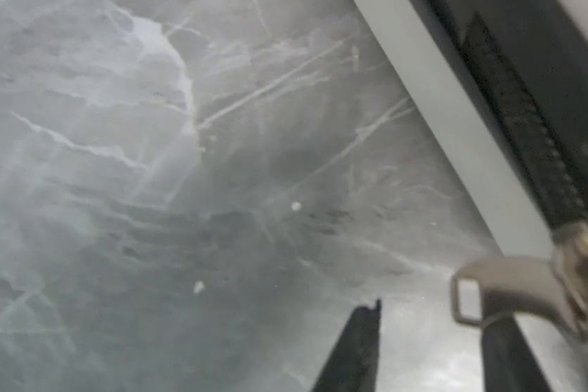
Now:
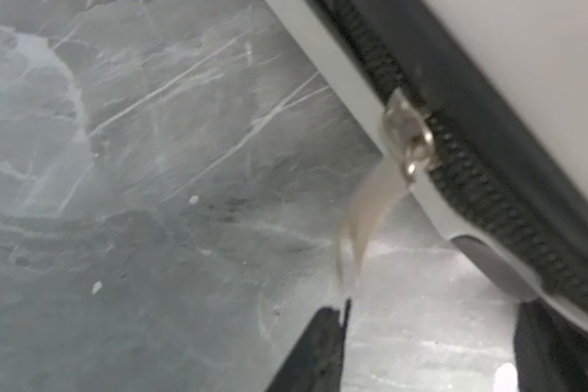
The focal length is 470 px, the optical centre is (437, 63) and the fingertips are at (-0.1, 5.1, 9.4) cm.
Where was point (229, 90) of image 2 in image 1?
[334, 95]
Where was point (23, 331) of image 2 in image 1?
[128, 323]
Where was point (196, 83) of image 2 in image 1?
[302, 84]
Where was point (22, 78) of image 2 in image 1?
[136, 62]
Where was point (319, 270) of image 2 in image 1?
[418, 297]
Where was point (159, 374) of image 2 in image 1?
[255, 387]
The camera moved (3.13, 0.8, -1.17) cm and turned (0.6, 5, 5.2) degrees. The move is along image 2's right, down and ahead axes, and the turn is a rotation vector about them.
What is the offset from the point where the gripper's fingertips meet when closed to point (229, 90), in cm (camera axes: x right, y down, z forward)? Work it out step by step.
In image 1: (334, 95)
Lens distortion: small
With the camera's turn undone = (334, 95) rotated by (-0.6, -5, -5.2) degrees = (294, 112)
Shift in x = 294 - 229 = 65 px
Pixels from centre = 294 - 437 = -143 px
Depth = (focal length · move right - pixels from centre · move ahead) / shift = (470 · 3.13 - (-143) · (-1.17)) / 65 = (1471.1 - 167.31) / 65 = 1303.79 / 65 = 20.1 cm
Right of the camera = (x - centre x) · depth / focal length = (229 - 437) · 20.1 / 470 = -8.9 cm
Down from the camera = (y - centre y) · depth / focal length = (90 - 63) · 20.1 / 470 = 1.2 cm
Offset = (right, down, depth) - fingertips = (-8.9, 1.2, 20.1) - (-0.1, 5.1, 9.4) = (-8.8, -3.9, 10.7) cm
Between the fingers? no
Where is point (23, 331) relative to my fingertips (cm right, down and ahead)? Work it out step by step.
In image 1: (128, 323)
Lens distortion: small
With the camera's turn undone = (128, 323) rotated by (-0.6, -5, -5.2) degrees = (91, 377)
Shift in x = 91 - 23 = 68 px
Pixels from centre = 91 - 437 = -346 px
Depth = (focal length · move right - pixels from centre · move ahead) / shift = (470 · 3.13 - (-346) · (-1.17)) / 68 = (1471.1 - 404.82) / 68 = 1066.28 / 68 = 15.7 cm
Right of the camera ≈ -13.9 cm
Down from the camera ≈ 8.4 cm
Offset = (right, down, depth) - fingertips = (-13.9, 8.4, 15.7) - (-0.1, 5.1, 9.4) = (-13.8, 3.3, 6.3) cm
Between the fingers? no
